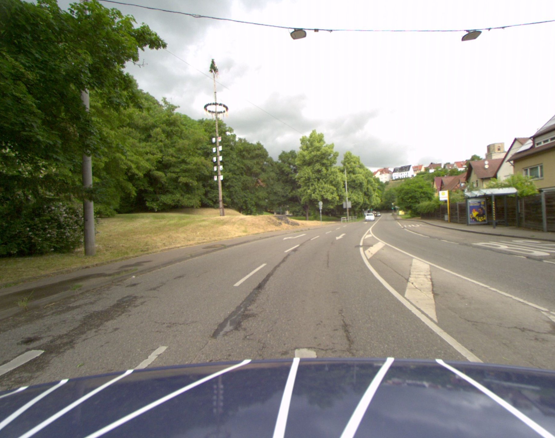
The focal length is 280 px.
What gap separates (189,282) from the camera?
297 inches

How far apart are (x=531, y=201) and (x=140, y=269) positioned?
2015 cm

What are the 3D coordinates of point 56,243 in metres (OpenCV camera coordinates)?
(-8.35, 0.93, 11.25)

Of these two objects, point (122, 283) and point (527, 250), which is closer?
point (122, 283)

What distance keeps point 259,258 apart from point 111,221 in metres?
17.4

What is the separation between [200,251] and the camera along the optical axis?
13.5m

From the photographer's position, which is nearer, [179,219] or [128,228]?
[128,228]

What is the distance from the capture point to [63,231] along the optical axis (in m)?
11.6

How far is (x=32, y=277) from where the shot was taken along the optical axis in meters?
8.32

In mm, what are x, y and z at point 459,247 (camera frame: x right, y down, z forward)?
(8342, 1317, 12078)

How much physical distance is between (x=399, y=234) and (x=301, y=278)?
15766 mm

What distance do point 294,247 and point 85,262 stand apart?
874cm

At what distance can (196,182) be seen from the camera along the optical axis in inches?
1538

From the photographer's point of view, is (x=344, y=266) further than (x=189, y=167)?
No

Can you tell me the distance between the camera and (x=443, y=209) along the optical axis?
107ft

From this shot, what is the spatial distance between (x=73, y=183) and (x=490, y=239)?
25563 mm

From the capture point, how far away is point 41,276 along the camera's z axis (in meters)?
8.39

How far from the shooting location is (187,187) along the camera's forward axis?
139 ft

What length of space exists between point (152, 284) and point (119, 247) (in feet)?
21.9

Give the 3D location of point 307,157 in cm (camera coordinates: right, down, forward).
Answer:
(503, -985, 4426)

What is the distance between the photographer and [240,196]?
4998cm

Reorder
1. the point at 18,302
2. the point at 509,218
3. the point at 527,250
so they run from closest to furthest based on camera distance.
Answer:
the point at 18,302 < the point at 527,250 < the point at 509,218

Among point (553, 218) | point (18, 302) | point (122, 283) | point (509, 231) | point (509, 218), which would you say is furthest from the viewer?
point (509, 218)
